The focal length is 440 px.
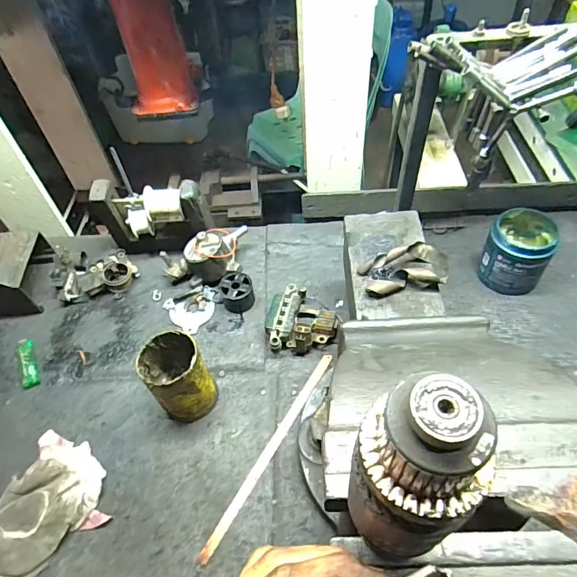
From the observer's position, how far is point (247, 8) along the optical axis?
7.630 feet

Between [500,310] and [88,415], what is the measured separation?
2.075ft

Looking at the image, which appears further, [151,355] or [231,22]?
[231,22]

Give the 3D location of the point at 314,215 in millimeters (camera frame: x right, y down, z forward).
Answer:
(48, -134, 806)

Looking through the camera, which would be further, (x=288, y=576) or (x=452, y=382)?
(x=288, y=576)

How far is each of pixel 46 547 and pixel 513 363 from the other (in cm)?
54.9

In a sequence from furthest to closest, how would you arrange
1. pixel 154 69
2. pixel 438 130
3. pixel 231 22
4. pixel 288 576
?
1. pixel 231 22
2. pixel 438 130
3. pixel 154 69
4. pixel 288 576

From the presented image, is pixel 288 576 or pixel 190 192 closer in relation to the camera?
pixel 288 576

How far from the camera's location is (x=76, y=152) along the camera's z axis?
1230 mm

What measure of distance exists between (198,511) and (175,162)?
2.33 meters

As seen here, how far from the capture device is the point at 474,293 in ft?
2.31

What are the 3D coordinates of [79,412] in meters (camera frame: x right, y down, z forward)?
(-0.296, 0.176, 0.621)

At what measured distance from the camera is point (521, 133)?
112.3 cm

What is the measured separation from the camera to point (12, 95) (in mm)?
1028

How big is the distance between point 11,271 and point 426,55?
64.5 centimetres

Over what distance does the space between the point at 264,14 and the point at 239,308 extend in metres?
2.24

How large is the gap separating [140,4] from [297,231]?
0.45m

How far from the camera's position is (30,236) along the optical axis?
70.9cm

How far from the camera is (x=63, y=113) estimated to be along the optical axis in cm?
112.8

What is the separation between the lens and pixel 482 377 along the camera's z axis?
341mm

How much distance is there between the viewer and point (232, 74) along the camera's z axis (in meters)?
2.56

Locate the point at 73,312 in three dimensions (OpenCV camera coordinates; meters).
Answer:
(-0.355, 0.040, 0.723)

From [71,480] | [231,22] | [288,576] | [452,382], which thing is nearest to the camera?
[452,382]
